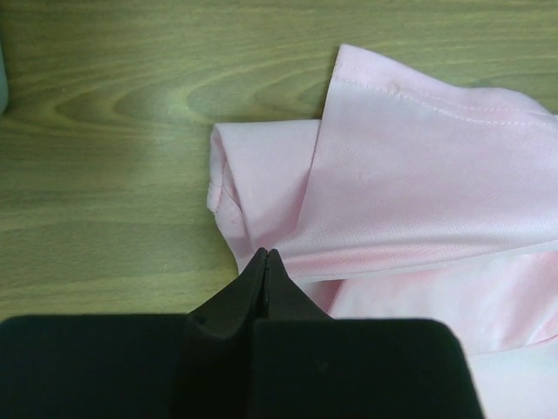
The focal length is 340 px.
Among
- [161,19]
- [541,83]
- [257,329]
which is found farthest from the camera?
[541,83]

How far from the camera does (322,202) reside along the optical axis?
7.18 inches

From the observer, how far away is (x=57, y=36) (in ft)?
0.519

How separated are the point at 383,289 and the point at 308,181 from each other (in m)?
0.076

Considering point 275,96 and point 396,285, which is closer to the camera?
point 275,96

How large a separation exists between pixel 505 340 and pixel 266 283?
7.39 inches

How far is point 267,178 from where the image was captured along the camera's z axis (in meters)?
0.178

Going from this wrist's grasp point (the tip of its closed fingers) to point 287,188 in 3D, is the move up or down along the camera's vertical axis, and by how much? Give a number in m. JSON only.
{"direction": "up", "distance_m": 0.032}

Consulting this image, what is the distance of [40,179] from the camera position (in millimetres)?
171

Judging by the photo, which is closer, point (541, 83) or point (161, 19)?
point (161, 19)

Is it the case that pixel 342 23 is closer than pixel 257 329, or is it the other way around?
pixel 257 329

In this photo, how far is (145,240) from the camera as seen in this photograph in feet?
0.602

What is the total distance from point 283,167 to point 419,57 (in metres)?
0.092

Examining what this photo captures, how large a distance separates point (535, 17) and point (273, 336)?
23.0 centimetres

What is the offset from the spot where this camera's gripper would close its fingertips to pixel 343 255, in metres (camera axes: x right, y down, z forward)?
(0.039, 0.004, 0.034)

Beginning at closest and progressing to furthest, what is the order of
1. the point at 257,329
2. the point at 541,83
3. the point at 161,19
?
the point at 257,329, the point at 161,19, the point at 541,83

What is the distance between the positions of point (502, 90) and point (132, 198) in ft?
0.678

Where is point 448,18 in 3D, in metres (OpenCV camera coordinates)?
(0.087, -0.101, 0.175)

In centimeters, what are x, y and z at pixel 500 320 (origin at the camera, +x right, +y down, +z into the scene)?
(13.4, 6.6, 20.7)

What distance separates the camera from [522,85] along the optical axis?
186 mm

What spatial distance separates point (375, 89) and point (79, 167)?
15.7 centimetres

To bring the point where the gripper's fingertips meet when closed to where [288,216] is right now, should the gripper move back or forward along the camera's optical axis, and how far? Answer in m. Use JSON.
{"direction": "forward", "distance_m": 0.035}

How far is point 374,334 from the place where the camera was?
1.29 inches

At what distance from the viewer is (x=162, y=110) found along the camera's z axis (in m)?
0.170

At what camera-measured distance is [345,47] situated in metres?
0.171

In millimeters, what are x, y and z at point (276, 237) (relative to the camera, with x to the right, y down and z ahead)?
(-2, 13, 184)

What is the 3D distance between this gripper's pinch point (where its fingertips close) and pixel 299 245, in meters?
0.035
